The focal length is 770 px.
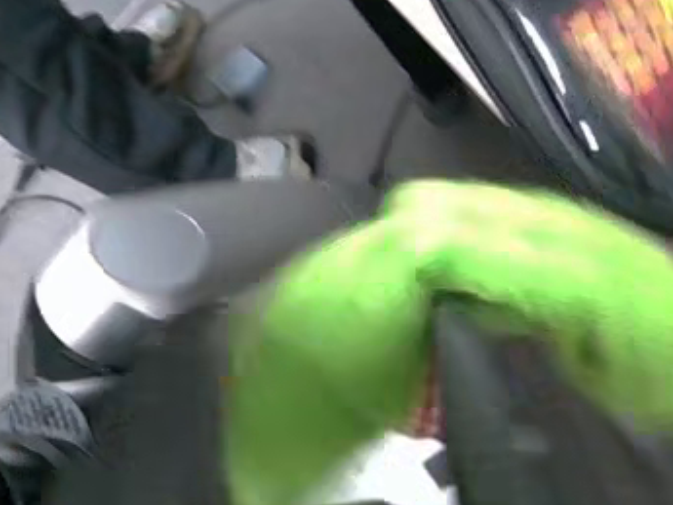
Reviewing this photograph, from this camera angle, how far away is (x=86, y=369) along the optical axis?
332 mm

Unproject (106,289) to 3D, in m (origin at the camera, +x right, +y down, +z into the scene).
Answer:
(-0.102, 0.017, 0.334)

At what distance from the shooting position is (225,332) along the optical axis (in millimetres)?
88

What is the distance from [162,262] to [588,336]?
26.8 centimetres

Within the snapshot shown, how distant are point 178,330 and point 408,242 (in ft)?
0.10

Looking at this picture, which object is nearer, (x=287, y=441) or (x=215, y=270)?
(x=287, y=441)

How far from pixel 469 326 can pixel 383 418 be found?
0.02 metres

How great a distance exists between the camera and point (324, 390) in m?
0.10

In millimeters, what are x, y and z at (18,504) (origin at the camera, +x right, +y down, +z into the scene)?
(-96, 76, 223)

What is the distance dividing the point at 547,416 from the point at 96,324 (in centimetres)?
28.9

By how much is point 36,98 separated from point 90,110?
66 mm

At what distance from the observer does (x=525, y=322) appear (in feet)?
0.29

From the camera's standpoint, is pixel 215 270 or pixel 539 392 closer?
pixel 539 392

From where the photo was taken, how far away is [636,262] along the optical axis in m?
0.11

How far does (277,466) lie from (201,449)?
3.6 cm

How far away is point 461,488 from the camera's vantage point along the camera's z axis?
0.08m

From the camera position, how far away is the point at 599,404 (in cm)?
7.6

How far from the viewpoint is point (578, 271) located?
98 mm

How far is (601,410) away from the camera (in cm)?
7.5

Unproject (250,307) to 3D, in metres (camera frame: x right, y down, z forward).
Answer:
(-0.011, 0.007, 0.099)
